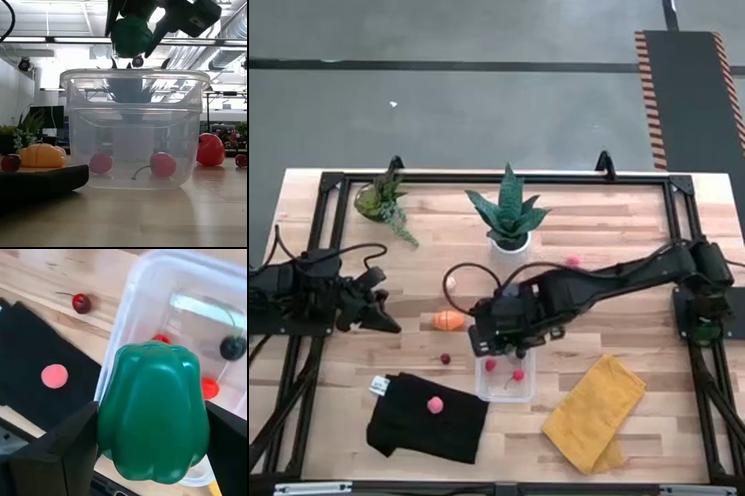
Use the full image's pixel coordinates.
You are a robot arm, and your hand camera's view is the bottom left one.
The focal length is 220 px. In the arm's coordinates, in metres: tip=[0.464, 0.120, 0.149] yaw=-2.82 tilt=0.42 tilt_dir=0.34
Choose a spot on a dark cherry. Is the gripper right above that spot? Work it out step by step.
Dark cherry: pixel (233, 348)
Going straight down, the gripper lands at: (152, 411)
Error right in the picture ~ 0.034 m
Error up in the picture ~ 0.004 m
Picture right, in the arm's axes = (cos(yaw), sin(yaw)) = (cos(-2.82), sin(-2.82)) = (-0.949, -0.316)
Picture up, in the arm's axes = (-sin(yaw), cos(yaw)) = (0.316, -0.949)
Move = error right * picture right + error up * picture up = 0.034 * (-0.949, -0.316) + 0.004 * (0.316, -0.949) = (-0.031, -0.015) m
Goal = tip + move = (0.464, 0.120) + (-0.031, -0.015) = (0.433, 0.105) m
Distance to move = sqrt((-0.031)**2 + (-0.015)**2) = 0.034 m
Lined up (within 0.02 m)? 0.034 >= 0.02, so no
